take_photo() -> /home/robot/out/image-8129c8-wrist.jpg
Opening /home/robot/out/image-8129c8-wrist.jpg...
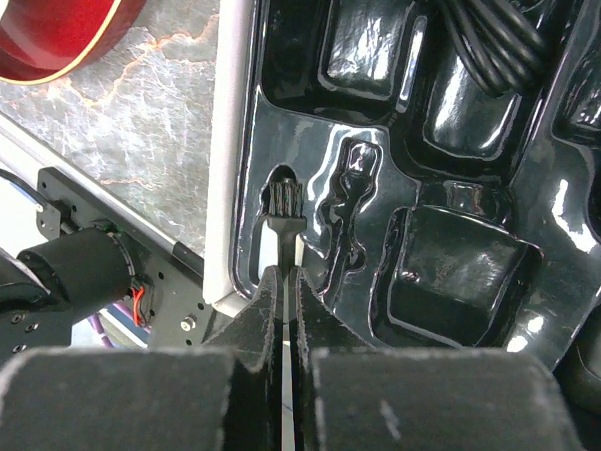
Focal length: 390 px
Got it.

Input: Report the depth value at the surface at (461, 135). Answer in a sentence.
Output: The z-distance from the camera to the surface at (461, 135) is 14.8 cm.
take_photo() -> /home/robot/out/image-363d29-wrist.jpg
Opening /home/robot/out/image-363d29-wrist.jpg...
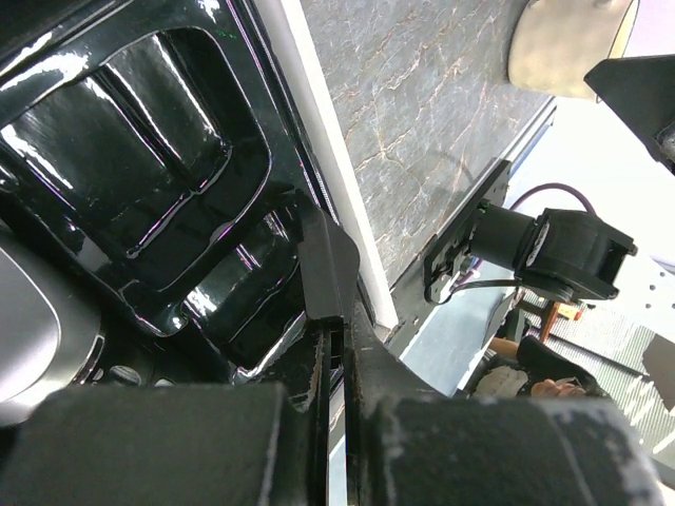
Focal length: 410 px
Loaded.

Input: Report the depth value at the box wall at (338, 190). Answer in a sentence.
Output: The distance from the camera to the box wall at (338, 190) is 14.6 cm.
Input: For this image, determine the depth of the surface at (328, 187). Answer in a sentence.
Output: From where the picture was taken, the surface at (328, 187) is about 14.4 cm away.
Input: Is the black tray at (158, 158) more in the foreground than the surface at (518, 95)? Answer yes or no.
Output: Yes.
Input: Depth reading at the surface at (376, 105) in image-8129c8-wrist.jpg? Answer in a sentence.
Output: Looking through the camera, the surface at (376, 105) in image-8129c8-wrist.jpg is about 16.8 cm away.
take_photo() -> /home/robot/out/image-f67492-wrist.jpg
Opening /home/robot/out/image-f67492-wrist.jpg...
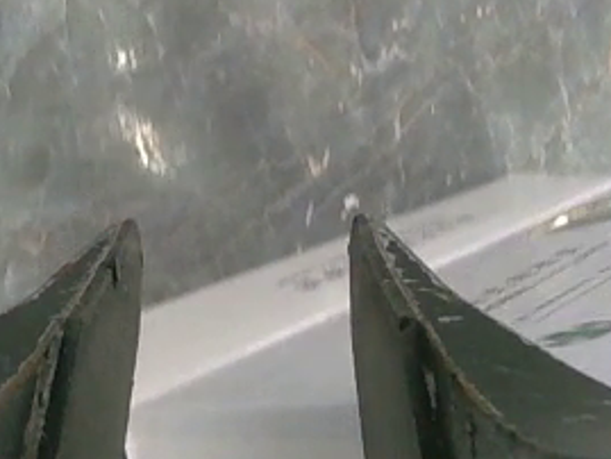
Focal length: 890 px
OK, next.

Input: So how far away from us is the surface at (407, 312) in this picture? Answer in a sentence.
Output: The surface at (407, 312) appears at a camera distance of 10.3 cm.
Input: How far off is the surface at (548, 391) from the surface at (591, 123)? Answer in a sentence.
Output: The surface at (591, 123) and the surface at (548, 391) sit about 42.6 cm from each other.
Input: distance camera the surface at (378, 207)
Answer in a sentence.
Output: The photo places the surface at (378, 207) at a depth of 36.1 cm.
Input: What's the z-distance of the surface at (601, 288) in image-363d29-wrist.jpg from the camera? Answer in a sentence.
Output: Along the camera's viewing axis, the surface at (601, 288) in image-363d29-wrist.jpg is 37.6 cm out.
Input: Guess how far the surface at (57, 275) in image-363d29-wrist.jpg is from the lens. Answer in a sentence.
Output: The surface at (57, 275) in image-363d29-wrist.jpg appears at a camera distance of 9.8 cm.
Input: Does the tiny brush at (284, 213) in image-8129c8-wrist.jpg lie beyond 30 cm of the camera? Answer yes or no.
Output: No.
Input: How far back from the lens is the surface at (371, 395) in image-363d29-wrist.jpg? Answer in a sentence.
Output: The range from the camera to the surface at (371, 395) in image-363d29-wrist.jpg is 6.8 cm.
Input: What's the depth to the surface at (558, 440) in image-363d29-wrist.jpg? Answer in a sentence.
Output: The z-distance from the camera to the surface at (558, 440) in image-363d29-wrist.jpg is 3.1 cm.
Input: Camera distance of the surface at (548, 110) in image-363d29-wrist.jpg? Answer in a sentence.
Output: The z-distance from the camera to the surface at (548, 110) in image-363d29-wrist.jpg is 61.0 cm.
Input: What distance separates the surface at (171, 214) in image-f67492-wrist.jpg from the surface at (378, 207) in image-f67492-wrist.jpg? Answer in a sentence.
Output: The 3D distance between the surface at (171, 214) in image-f67492-wrist.jpg and the surface at (378, 207) in image-f67492-wrist.jpg comes to 10.3 cm.
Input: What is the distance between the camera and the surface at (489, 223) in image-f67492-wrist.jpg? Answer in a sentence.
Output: From the lens, the surface at (489, 223) in image-f67492-wrist.jpg is about 34.6 cm away.
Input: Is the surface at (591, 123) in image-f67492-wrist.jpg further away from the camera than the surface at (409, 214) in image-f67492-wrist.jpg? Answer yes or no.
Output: Yes.
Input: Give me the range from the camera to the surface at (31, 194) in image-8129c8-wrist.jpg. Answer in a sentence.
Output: The distance from the camera to the surface at (31, 194) in image-8129c8-wrist.jpg is 32.6 cm.
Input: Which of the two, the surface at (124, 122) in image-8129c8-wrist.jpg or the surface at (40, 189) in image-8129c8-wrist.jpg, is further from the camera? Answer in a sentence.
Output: From the camera's viewpoint, the farther of the surface at (124, 122) in image-8129c8-wrist.jpg and the surface at (40, 189) in image-8129c8-wrist.jpg is the surface at (40, 189) in image-8129c8-wrist.jpg.
